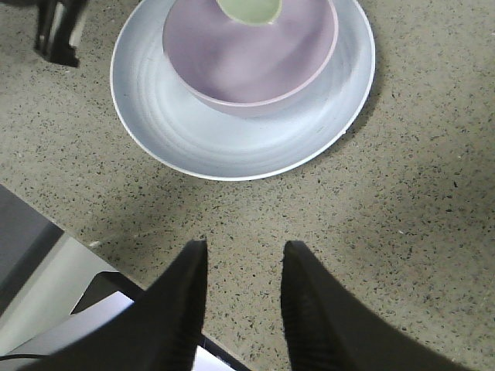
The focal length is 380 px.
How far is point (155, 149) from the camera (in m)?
0.296
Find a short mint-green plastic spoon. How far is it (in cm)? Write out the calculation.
Location: (250, 11)
Opposite edges: (224, 12), (279, 12)
Apparent size = 279 − 224 = 55 px
Physical size ≈ 4.9 cm
Distance = focal length × physical size / apparent size = 380 × 4.9 / 55 = 33.9 cm
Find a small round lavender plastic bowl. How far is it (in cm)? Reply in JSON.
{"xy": [248, 71], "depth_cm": 33.3}
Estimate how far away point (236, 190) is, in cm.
29.9
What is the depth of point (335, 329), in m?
0.071
